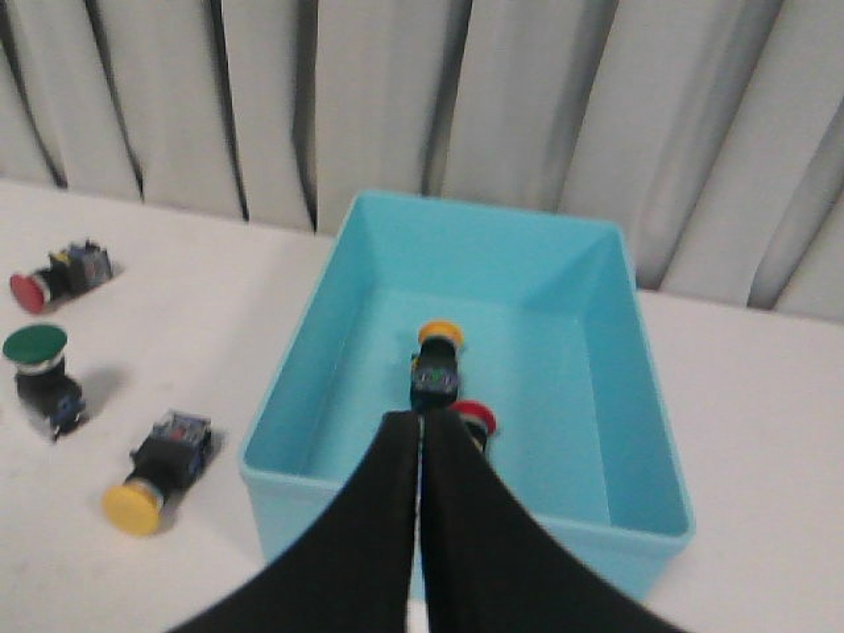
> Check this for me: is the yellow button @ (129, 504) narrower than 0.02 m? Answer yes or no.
No.
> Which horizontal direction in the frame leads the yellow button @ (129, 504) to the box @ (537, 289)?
Right.
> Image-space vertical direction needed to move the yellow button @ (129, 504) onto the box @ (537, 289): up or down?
Up.
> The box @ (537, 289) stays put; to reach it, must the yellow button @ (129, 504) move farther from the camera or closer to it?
Farther.
